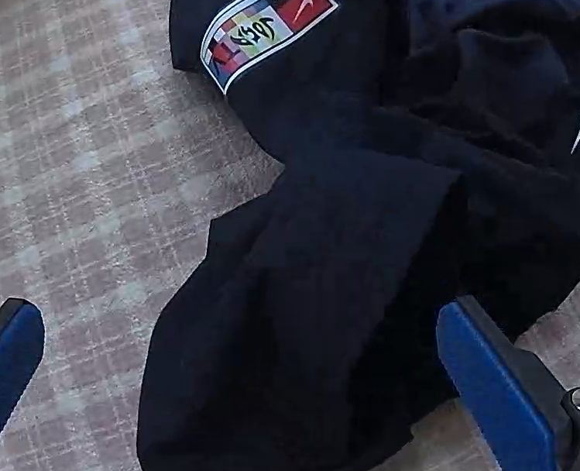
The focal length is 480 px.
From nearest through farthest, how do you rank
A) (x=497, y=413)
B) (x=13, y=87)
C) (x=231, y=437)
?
(x=497, y=413), (x=231, y=437), (x=13, y=87)

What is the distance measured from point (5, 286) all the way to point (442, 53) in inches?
9.86

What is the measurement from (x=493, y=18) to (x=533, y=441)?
0.254 metres

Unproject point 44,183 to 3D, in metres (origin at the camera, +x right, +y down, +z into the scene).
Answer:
(-0.122, -0.023, 0.215)

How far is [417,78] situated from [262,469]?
0.637 ft

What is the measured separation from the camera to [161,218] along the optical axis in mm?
211

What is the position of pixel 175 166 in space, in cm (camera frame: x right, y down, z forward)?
(-5.4, -3.2, 22.0)

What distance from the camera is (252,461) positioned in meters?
0.168

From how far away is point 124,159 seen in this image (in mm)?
220

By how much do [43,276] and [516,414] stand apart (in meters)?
0.197

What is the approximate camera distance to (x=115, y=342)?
0.627ft

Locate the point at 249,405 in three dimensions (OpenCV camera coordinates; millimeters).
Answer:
(-14, 65, 172)

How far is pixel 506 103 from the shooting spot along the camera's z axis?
230 millimetres

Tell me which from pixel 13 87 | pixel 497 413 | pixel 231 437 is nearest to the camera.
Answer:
pixel 497 413

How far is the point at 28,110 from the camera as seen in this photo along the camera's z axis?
8.99 inches

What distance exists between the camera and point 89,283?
199 millimetres

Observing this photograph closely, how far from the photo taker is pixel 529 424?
0.234 ft

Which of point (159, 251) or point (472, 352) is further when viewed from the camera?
point (159, 251)

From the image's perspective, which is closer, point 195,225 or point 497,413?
point 497,413

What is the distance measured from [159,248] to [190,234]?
15 mm

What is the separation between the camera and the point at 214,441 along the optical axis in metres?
0.169

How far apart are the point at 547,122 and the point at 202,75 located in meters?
0.194

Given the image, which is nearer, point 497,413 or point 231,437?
point 497,413
